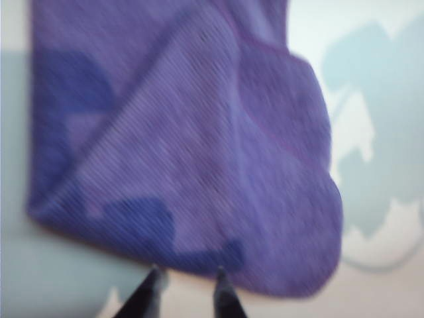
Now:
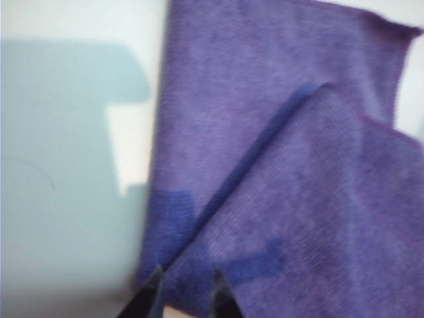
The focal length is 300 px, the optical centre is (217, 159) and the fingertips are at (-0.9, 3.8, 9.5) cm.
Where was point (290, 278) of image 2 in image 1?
[183, 192]
